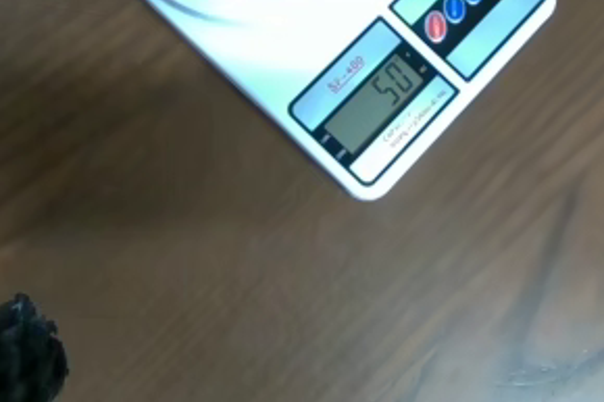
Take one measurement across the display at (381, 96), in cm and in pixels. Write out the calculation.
Real size ~ 5.1 cm
Endpoints: (338, 140), (411, 67)
Apparent size = sqrt((411 - 338)**2 + (140 - 67)**2) = 103 px
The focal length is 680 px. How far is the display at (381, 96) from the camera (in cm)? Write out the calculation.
Distance from the camera = focal length * real size / apparent size = 680 * 5.1 / 103 = 33.7 cm
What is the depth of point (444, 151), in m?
0.35
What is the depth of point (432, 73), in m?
0.34
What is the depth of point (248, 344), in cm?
31.6
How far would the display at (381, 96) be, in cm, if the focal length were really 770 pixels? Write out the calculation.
Distance from the camera = focal length * real size / apparent size = 770 * 5.1 / 103 = 38.1 cm
